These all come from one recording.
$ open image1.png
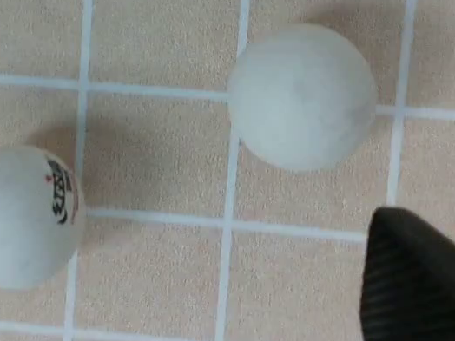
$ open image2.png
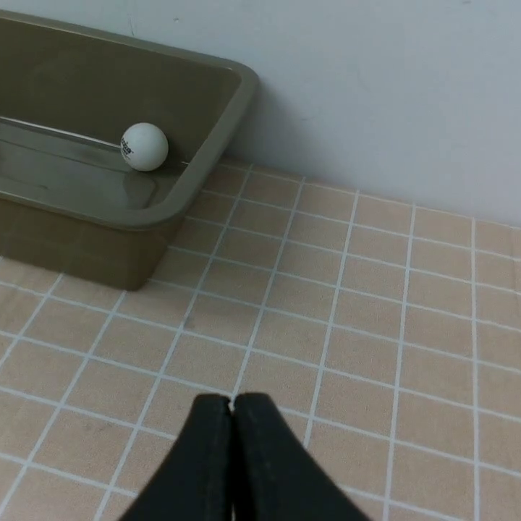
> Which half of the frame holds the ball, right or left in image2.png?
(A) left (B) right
A
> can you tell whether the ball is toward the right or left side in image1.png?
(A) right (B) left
A
